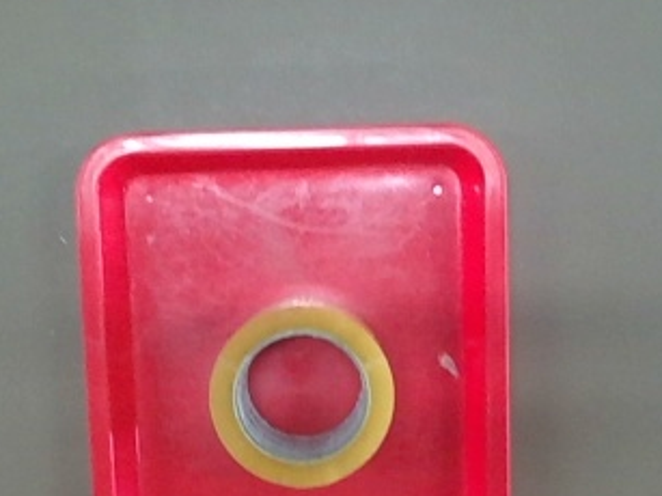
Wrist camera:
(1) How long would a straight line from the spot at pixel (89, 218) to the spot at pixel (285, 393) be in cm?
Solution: 16.8
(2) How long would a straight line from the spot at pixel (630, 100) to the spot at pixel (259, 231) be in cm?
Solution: 25.4
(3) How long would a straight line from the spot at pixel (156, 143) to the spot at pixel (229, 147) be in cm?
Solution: 4.5
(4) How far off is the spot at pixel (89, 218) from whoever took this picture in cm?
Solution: 51.8
